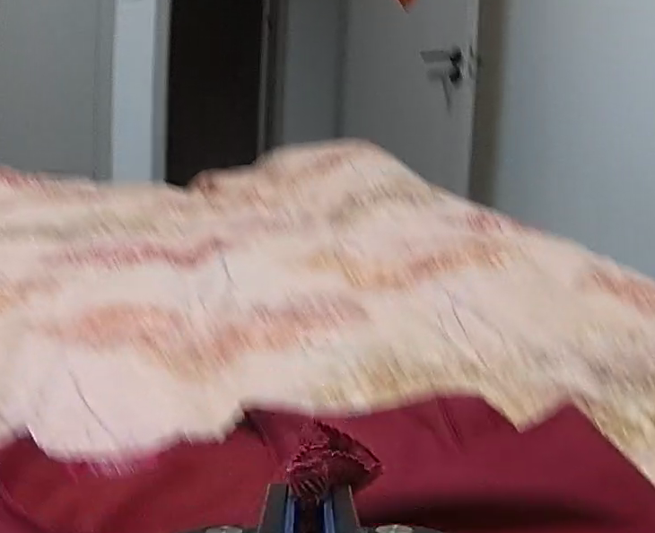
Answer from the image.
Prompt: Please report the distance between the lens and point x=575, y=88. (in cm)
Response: Somewhere near 212.9 centimetres.

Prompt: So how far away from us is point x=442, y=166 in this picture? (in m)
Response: Somewhere near 2.342 metres.

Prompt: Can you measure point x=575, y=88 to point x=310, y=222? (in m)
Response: Approximately 1.562 metres.

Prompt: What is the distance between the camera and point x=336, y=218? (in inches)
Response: 38.8 inches, roughly.

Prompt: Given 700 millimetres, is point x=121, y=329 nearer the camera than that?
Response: Yes

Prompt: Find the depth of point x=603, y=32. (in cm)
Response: Close to 197.7 centimetres.

